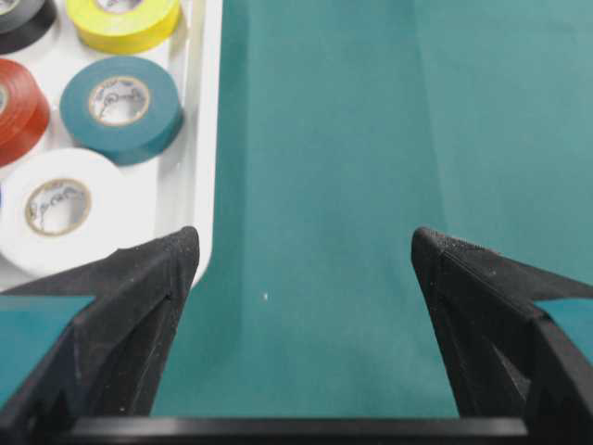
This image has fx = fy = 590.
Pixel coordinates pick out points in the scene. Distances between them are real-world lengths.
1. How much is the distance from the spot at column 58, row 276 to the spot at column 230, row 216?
Approximately 23 cm.
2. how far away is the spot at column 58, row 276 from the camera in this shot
The camera is 12 cm from the spot at column 58, row 276.
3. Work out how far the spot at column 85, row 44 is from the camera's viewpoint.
Depth: 40 cm.
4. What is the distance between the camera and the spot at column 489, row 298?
Roughly 11 cm.
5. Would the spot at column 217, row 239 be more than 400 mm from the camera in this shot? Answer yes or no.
No.
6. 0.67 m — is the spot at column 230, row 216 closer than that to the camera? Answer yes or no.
Yes.
